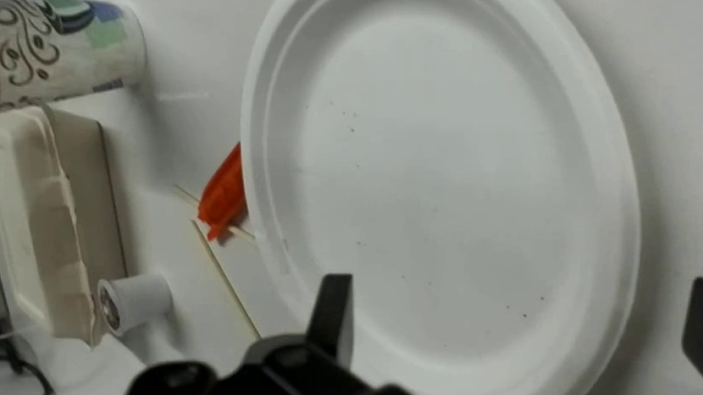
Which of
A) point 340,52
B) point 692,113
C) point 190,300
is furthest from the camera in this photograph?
point 190,300

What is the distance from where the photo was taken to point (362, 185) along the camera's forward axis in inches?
12.41

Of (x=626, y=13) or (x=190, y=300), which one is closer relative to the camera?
(x=626, y=13)

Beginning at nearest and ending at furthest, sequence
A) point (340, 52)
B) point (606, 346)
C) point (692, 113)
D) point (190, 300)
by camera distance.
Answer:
point (692, 113) < point (606, 346) < point (340, 52) < point (190, 300)

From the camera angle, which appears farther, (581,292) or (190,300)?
(190,300)

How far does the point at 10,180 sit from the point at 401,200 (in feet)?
1.355

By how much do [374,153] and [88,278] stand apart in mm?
373

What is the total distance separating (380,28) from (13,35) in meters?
0.256

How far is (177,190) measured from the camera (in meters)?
0.490

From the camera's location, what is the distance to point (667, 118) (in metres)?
0.194

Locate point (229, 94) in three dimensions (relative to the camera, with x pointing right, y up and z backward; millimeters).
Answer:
(-75, 64, -400)

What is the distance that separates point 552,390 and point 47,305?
48.8cm

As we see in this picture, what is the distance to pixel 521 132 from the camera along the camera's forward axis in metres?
0.236

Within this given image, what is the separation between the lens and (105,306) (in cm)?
53.8

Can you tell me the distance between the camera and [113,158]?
57.5 cm

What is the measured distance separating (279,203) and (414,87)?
0.117 meters

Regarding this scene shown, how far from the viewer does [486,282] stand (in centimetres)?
26.5

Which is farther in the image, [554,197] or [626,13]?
[554,197]

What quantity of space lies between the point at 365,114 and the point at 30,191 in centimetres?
36.7

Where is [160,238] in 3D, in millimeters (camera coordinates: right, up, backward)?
(-161, -36, -540)

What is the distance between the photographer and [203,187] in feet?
1.499

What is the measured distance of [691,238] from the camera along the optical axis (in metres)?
0.195

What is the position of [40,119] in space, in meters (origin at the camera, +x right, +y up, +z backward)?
(-0.254, 0.063, -0.537)
